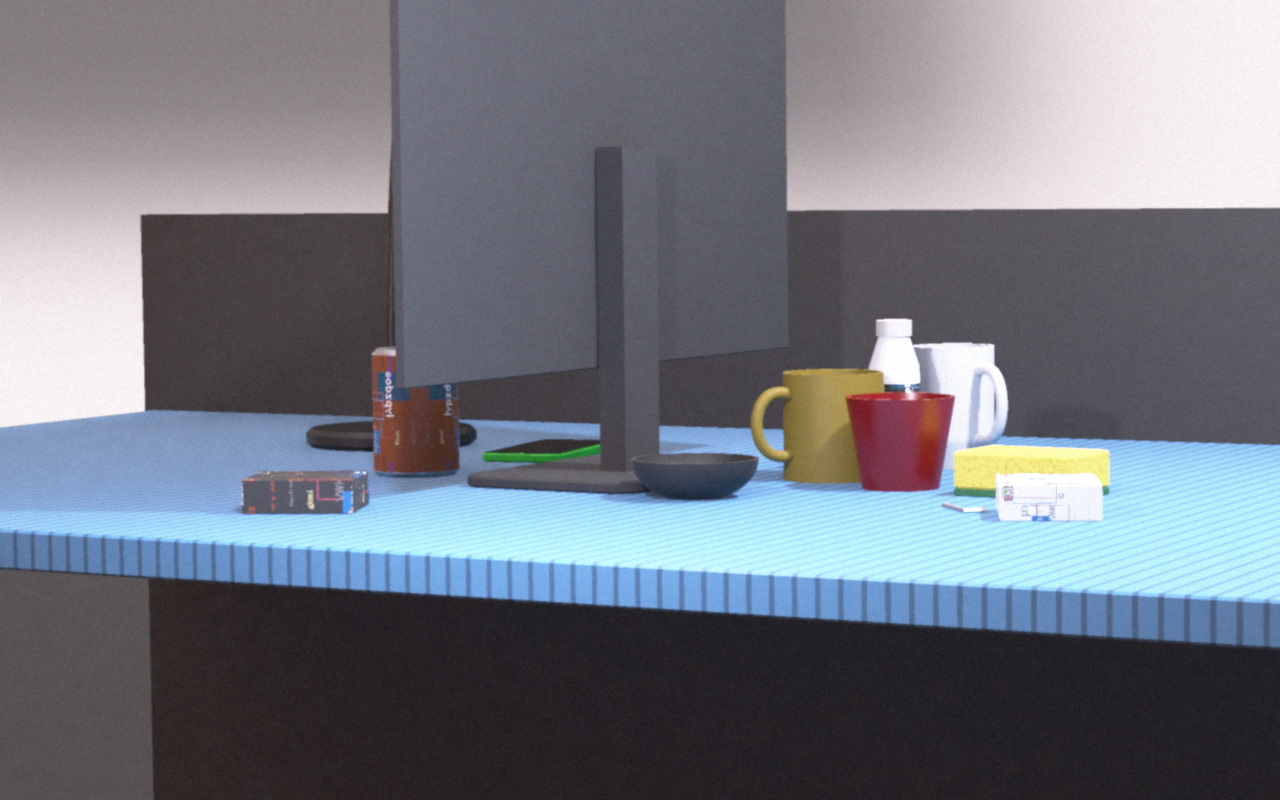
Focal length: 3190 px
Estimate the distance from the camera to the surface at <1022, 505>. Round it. 2.3 meters
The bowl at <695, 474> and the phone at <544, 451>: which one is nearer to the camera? the bowl
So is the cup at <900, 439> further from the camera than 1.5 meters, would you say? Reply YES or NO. YES
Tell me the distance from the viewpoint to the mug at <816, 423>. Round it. 2.6 meters
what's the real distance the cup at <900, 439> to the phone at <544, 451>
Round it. 0.4 meters
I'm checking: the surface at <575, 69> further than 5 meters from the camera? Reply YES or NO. NO
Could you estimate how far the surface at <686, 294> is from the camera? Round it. 2.8 meters
